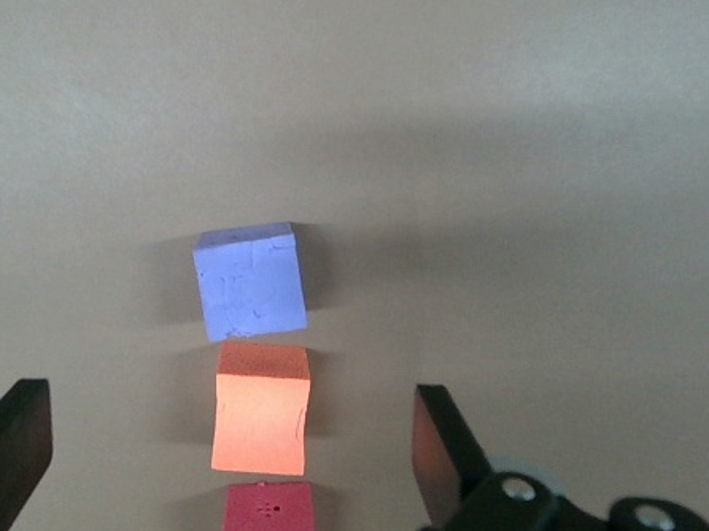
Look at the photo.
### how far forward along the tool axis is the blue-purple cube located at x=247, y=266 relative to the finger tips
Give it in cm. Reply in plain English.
20.9 centimeters ahead.

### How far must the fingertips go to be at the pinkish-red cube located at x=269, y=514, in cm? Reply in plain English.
29.8 centimeters in a straight line.

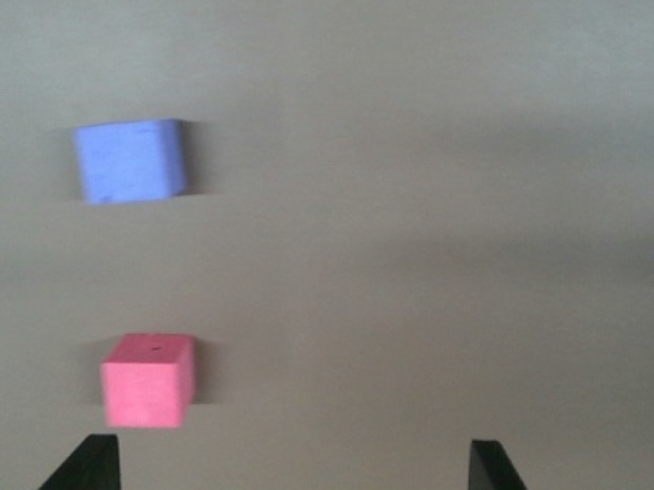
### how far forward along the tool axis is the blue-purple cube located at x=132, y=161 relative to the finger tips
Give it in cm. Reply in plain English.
28.7 centimeters ahead.

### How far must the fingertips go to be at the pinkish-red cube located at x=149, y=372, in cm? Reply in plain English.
35.3 centimeters in a straight line.

